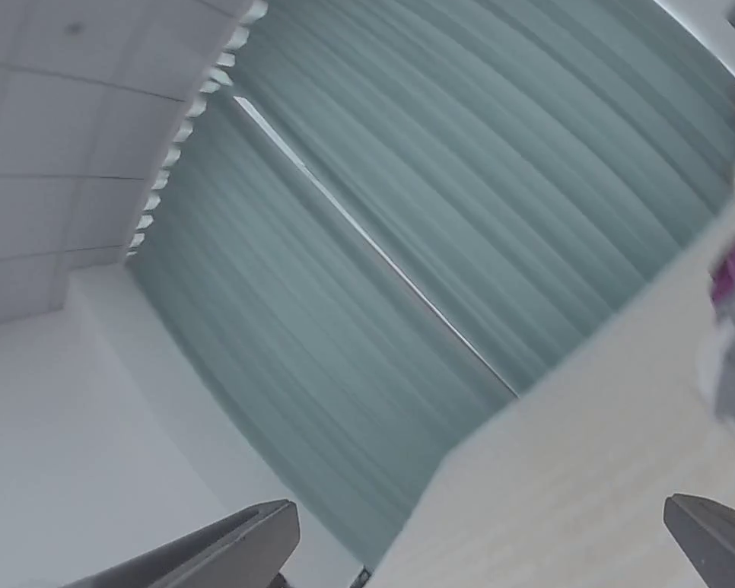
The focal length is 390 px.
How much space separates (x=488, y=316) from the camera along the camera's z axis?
1717mm

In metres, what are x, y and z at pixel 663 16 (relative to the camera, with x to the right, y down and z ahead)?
(1.148, -1.207, 1.139)

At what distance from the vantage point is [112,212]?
262.8cm

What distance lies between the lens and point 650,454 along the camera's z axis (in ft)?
1.413

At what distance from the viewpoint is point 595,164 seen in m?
1.398

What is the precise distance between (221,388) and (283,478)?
0.726m

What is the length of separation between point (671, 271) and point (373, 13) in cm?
180.2

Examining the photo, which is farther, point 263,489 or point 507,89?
point 263,489

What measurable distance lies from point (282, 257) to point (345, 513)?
5.253ft

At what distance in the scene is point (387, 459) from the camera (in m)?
2.103

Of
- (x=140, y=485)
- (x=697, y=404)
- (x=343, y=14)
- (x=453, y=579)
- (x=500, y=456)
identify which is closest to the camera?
(x=697, y=404)

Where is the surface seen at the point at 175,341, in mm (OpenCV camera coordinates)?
(-1405, 323, 2825)

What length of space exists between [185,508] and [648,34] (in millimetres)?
3602

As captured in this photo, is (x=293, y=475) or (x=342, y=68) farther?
(x=293, y=475)

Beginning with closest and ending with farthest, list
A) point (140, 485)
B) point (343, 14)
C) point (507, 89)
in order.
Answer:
point (507, 89), point (343, 14), point (140, 485)

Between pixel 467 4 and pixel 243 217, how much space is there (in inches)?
64.38

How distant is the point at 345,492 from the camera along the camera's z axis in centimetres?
229.2

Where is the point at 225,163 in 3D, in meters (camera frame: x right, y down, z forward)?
(-0.875, -0.773, 2.356)

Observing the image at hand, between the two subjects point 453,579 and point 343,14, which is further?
point 343,14

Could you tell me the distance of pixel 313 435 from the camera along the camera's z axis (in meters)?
2.322

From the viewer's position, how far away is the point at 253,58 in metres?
2.162

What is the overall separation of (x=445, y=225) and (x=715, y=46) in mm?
1426

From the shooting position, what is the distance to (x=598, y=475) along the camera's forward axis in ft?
1.666
